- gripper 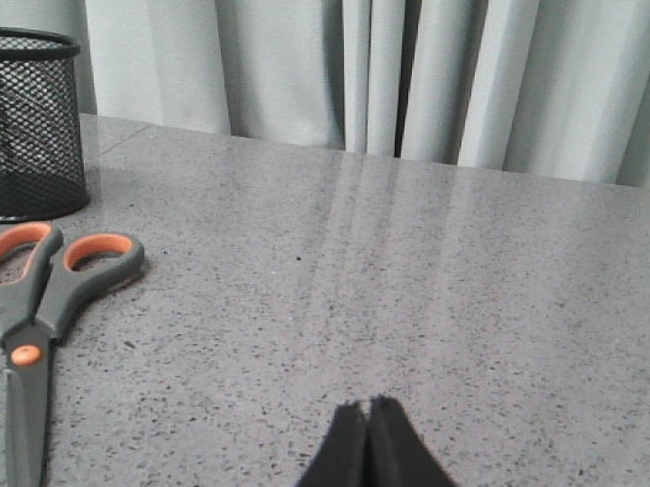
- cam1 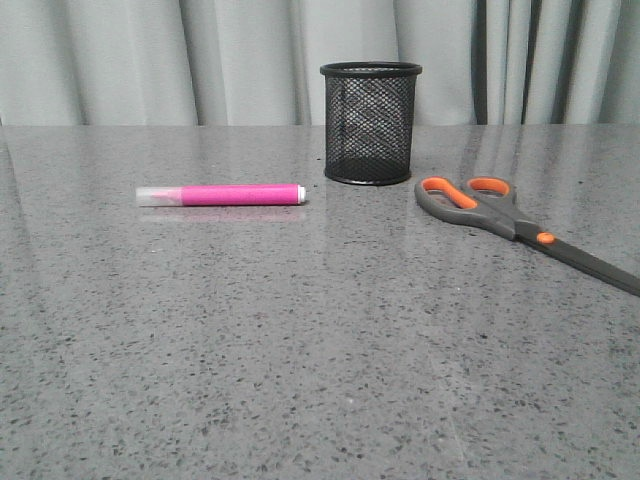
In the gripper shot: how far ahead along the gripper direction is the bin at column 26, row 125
Around 26.4 cm

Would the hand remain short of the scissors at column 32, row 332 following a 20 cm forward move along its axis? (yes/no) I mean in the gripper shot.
No

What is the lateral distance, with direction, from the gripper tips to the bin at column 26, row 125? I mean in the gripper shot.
Left by 19.4 cm

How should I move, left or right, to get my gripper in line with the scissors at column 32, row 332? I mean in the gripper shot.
Left

